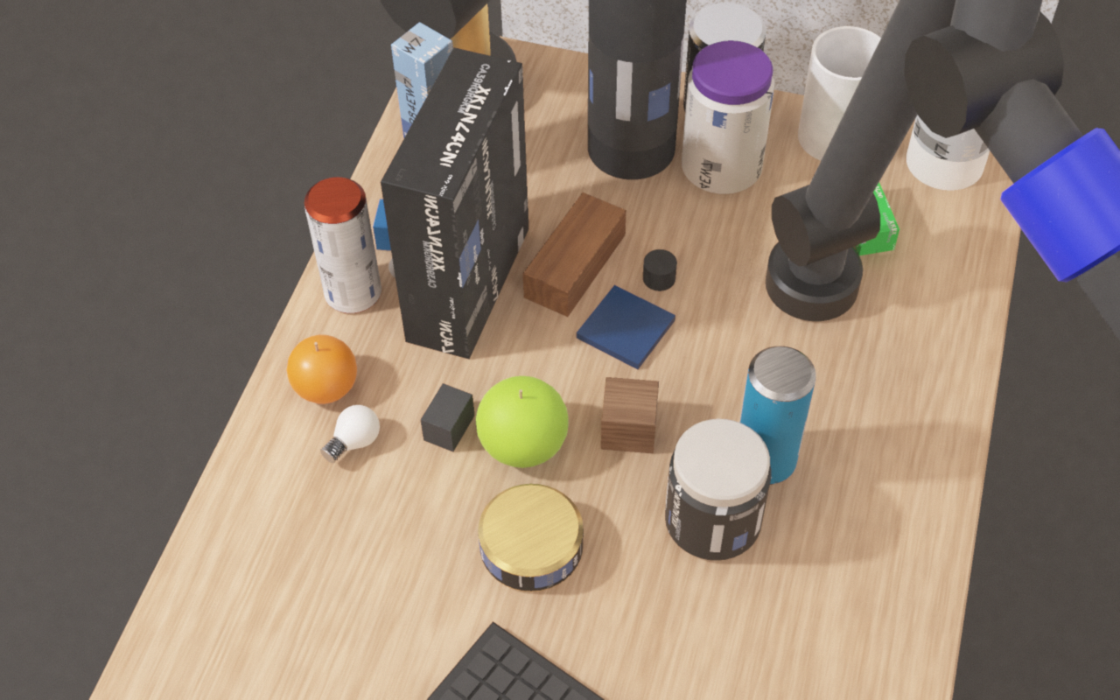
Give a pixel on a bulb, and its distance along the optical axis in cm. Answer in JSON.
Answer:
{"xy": [352, 432], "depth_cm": 126.6}

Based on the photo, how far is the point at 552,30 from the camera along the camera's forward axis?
6.334 ft

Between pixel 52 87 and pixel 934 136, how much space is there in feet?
6.34

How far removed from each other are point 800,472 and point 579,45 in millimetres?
849

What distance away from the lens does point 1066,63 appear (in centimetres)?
282.4

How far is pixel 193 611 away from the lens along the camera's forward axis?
3.949 ft

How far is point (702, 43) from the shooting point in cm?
142.9

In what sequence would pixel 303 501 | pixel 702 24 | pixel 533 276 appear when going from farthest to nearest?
pixel 702 24, pixel 533 276, pixel 303 501

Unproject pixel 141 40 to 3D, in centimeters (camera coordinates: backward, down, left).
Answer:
(-288.5, -59.5, 80.6)

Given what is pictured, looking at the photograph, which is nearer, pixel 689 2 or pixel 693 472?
pixel 693 472

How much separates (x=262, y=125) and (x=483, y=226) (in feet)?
5.18

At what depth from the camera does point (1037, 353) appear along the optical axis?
242.9cm

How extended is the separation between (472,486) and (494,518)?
0.07 meters

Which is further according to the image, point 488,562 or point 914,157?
point 914,157

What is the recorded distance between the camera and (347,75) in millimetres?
2823

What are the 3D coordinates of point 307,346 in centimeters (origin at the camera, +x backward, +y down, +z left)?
(-129.0, -0.3, 21.7)

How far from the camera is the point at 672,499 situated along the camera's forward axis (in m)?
1.19

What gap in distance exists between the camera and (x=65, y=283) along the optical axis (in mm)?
2535
